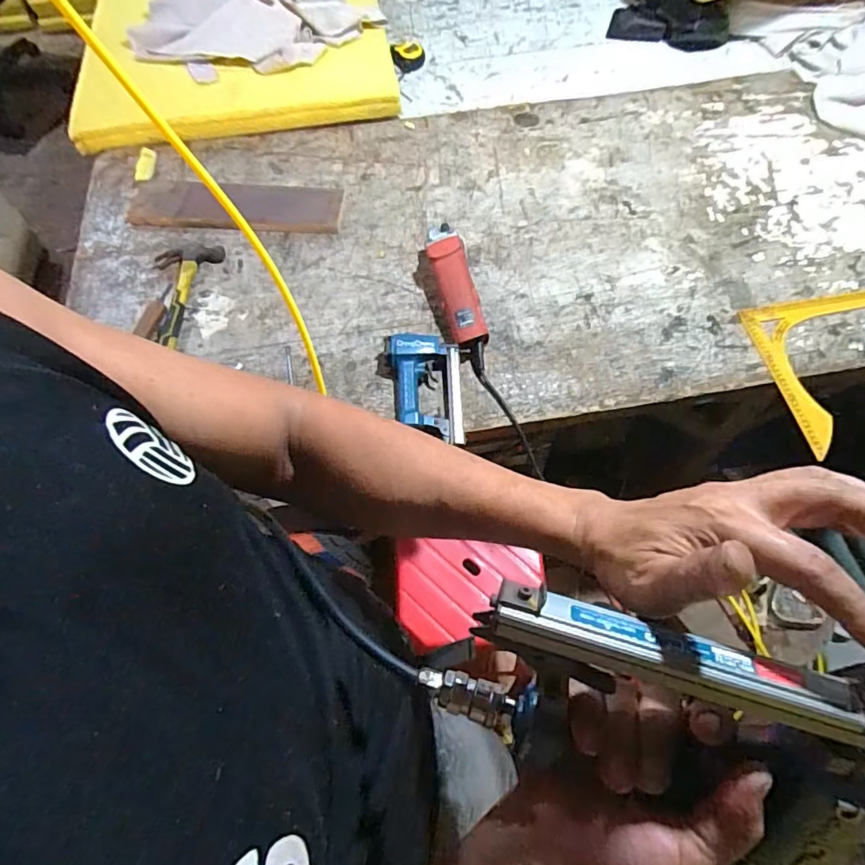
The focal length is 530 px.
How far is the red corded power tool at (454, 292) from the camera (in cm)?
93.4
